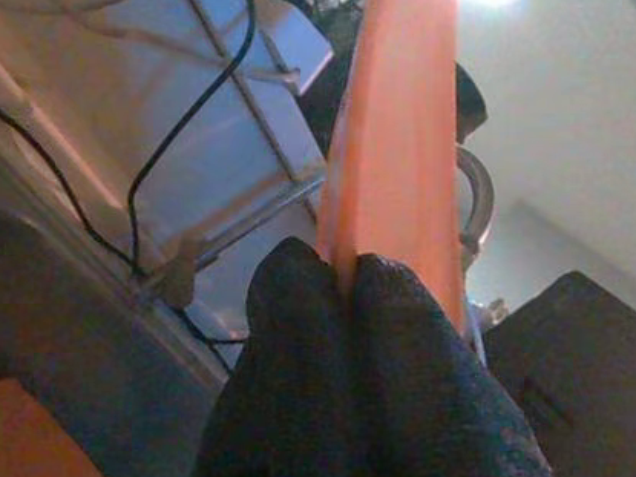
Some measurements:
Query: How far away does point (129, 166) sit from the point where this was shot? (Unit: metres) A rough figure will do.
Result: Measured from the camera, point (129, 166) is 0.59 metres away.
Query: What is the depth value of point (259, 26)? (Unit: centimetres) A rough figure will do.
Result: The distance from the camera to point (259, 26) is 54 centimetres.
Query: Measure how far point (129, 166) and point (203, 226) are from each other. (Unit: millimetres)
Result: From point (129, 166) to point (203, 226) it is 108 millimetres.
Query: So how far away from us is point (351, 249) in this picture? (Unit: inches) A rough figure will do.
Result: The estimated depth of point (351, 249) from the camera is 4 inches.
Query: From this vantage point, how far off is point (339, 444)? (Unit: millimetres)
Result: Measured from the camera, point (339, 444) is 60 millimetres away.
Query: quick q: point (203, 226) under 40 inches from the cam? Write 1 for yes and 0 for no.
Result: 1
